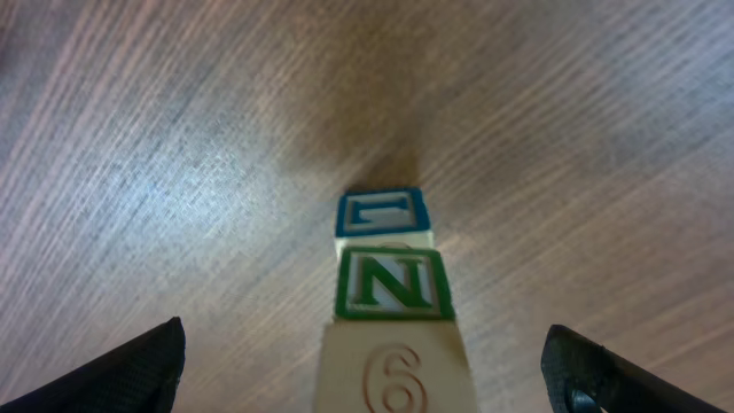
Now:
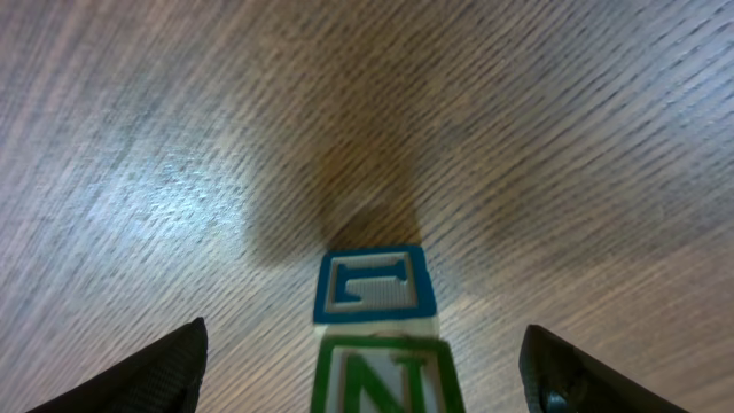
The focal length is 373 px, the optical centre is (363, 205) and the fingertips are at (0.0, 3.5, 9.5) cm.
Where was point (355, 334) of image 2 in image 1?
[367, 245]
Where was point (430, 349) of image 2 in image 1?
[425, 254]
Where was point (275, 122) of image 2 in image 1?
[305, 84]
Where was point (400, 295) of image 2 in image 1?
[403, 218]
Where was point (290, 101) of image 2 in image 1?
[317, 67]
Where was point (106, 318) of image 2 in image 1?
[158, 253]
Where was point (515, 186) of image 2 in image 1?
[495, 138]
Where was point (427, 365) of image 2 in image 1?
[422, 263]
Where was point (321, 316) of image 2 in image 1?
[341, 232]
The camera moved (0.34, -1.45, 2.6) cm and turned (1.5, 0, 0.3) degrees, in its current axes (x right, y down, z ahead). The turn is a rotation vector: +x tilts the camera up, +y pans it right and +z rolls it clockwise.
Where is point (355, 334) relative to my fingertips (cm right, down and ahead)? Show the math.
In image 1: (367, 245)
Lens distortion: small
Corrected for the turn = (367, 245) rotated by (-1.5, 0, -0.3) degrees = (367, 255)
Shift in y = 255 - 334 = -79 px
Pixels from centre = 255 - 205 = 50 px
Depth = (focal length * move down - pixels from centre * move ahead) / shift = (373 * (-1.45) - 50 * 2.6) / (-79) = (-540.85 - 130) / (-79) = -670.85 / (-79) = 8.5 cm
Right of the camera = (x - centre x) * depth / focal length = (355 - 363) * 8.5 / 373 = -0.2 cm
Down from the camera = (y - centre y) * depth / focal length = (334 - 205) * 8.5 / 373 = 2.9 cm
From the fingertips = (right, down, depth) - fingertips = (-0.2, 2.9, 8.5) - (0.0, 3.5, 9.5) = (-0.2, -0.6, -1.0) cm
If I closed now, would that point be between the fingertips? yes
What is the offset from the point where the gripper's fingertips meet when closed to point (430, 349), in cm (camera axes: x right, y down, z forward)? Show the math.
In image 1: (425, 254)
Lens distortion: small
Corrected for the turn = (425, 254) rotated by (-1.5, 0, -0.3) degrees = (426, 264)
Shift in y = 264 - 349 = -85 px
Pixels from centre = 264 - 205 = 59 px
Depth = (focal length * move down - pixels from centre * move ahead) / shift = (373 * (-1.45) - 59 * 2.6) / (-85) = (-540.85 - 153.4) / (-85) = -694.25 / (-85) = 8.2 cm
Right of the camera = (x - centre x) * depth / focal length = (430 - 363) * 8.2 / 373 = 1.5 cm
Down from the camera = (y - centre y) * depth / focal length = (349 - 205) * 8.2 / 373 = 3.2 cm
From the fingertips = (right, down, depth) - fingertips = (1.5, 3.2, 8.2) - (0.0, 3.5, 9.5) = (1.5, -0.3, -1.3) cm
If I closed now, would that point be between the fingertips? yes
